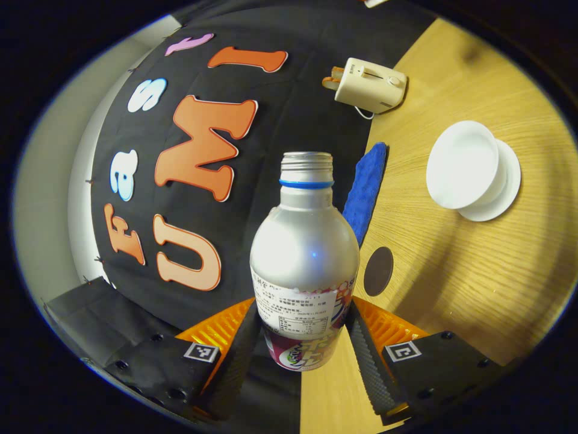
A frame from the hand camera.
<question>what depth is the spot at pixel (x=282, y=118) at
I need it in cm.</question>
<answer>51.2 cm</answer>
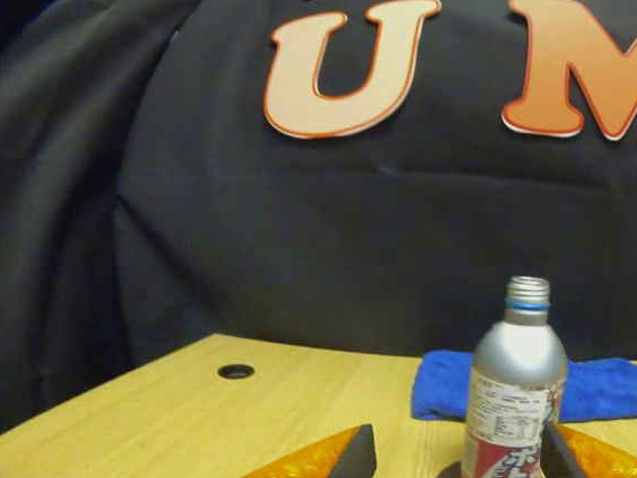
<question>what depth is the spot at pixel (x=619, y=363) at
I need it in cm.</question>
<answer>31.7 cm</answer>
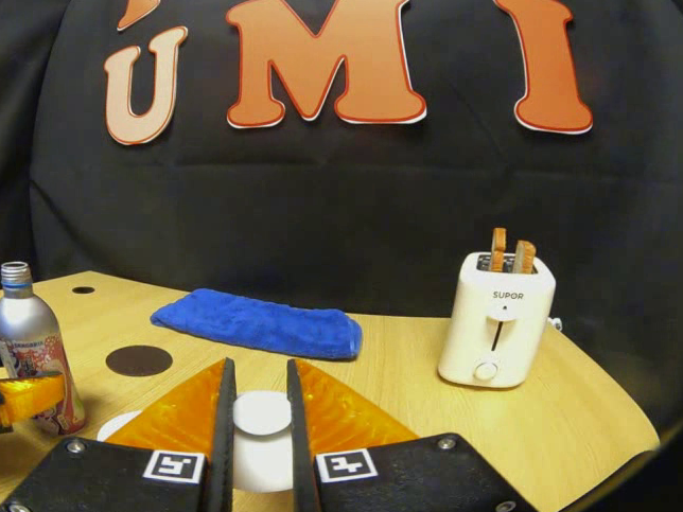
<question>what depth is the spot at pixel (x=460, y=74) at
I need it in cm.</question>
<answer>43.8 cm</answer>
